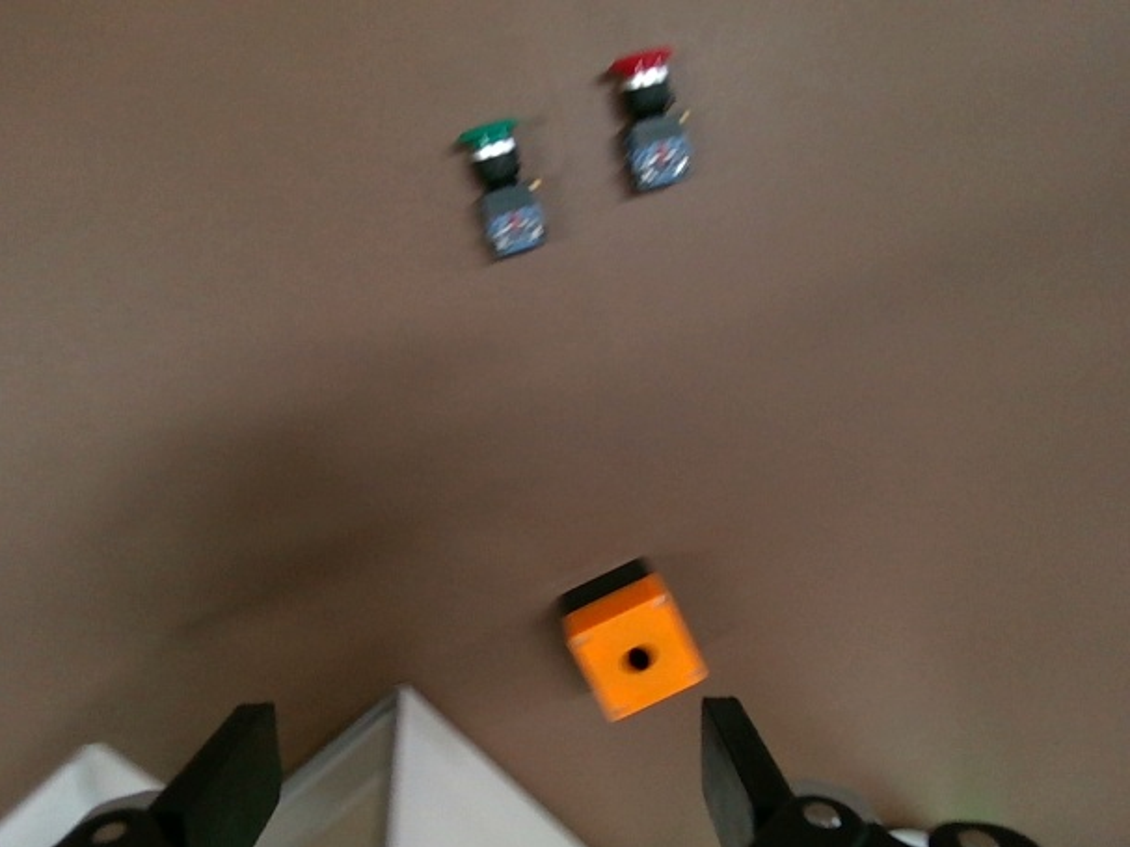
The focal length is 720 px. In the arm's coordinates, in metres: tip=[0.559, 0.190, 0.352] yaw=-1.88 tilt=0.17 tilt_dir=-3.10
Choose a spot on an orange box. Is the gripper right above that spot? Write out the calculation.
Orange box: at (633, 648)
Going straight down, the gripper lands at: (487, 398)
Offset right in the image ≈ 0.098 m
Offset up in the image ≈ -0.175 m
Image right, in the arm's axes = (cos(yaw), sin(yaw)) = (cos(-1.88), sin(-1.88)) = (-0.304, -0.953)
Image up, in the arm's axes = (-sin(yaw), cos(yaw)) = (0.953, -0.304)
Move = offset right × image right + offset up × image up = 0.098 × (-0.304, -0.953) + (-0.175) × (0.953, -0.304) = (-0.197, -0.040) m
Goal = tip + move = (0.559, 0.190) + (-0.197, -0.040) = (0.362, 0.150) m
Length of the move = √((-0.197)² + (-0.040)²) = 0.201 m
Lined up (within 0.02 m)? 0.201 ≥ 0.02, so no
